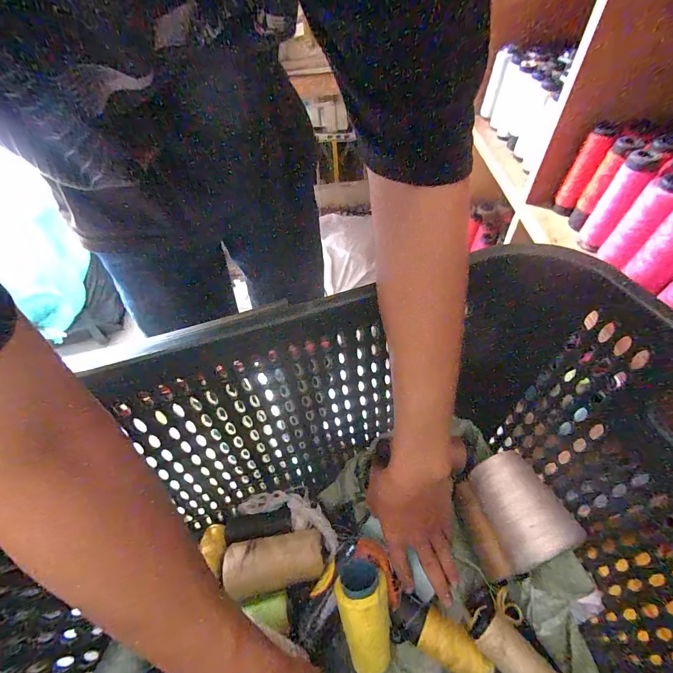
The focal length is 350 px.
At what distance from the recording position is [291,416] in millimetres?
397

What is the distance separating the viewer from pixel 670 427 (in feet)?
0.829

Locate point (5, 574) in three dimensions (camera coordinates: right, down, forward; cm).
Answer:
(-25.7, 18.6, 26.8)

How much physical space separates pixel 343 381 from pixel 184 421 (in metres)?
0.166

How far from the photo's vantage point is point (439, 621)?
0.352 m

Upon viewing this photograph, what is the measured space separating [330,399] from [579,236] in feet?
1.342

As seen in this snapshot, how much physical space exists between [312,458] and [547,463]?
281 mm

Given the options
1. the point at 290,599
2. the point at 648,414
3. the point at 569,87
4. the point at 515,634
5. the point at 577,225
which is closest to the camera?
the point at 648,414

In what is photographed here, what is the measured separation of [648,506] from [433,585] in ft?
0.708

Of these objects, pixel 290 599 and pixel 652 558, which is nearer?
pixel 652 558

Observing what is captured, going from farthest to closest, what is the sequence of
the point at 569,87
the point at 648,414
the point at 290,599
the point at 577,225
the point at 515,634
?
the point at 577,225 → the point at 569,87 → the point at 290,599 → the point at 515,634 → the point at 648,414

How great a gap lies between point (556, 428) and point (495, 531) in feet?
0.442

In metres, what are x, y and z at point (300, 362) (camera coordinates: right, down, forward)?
(-0.037, 0.028, 0.345)

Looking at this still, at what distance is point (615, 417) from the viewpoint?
293 millimetres

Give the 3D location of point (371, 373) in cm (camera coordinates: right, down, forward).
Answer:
(3.8, 4.4, 38.4)

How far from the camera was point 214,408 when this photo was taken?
0.347m

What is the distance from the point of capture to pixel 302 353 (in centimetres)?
33.9

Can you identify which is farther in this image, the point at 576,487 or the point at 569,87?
the point at 569,87

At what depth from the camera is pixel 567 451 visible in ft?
1.127

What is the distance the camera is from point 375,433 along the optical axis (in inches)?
18.49

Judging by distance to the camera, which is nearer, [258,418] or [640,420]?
[640,420]

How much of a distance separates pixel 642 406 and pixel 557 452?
0.109 m

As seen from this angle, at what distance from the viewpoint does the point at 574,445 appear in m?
0.336
